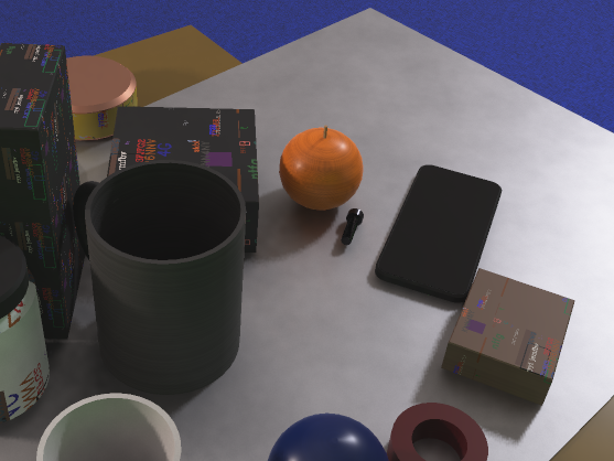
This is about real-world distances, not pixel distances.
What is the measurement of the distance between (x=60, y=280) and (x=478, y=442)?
0.266 metres

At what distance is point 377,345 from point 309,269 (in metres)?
0.082

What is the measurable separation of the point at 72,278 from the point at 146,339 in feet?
0.314

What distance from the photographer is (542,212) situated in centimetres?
71.1

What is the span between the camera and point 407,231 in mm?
668

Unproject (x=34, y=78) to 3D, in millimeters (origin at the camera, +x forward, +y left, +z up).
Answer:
(498, 154, 85)

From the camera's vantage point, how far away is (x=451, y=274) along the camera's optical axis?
0.638 metres

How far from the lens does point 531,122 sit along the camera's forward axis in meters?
0.805

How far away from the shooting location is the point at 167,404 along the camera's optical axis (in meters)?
0.543

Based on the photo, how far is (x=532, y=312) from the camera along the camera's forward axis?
59.1 cm

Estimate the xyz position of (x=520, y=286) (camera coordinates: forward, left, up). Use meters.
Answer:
(0.609, -0.144, -0.038)

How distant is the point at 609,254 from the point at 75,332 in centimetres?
39.4

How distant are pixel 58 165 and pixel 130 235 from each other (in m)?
0.068

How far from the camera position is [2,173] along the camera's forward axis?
482 millimetres

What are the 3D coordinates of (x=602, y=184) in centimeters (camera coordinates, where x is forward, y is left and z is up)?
(74.5, -24.3, 3.8)

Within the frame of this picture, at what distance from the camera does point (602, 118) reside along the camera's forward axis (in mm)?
2235

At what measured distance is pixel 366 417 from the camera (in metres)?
0.548
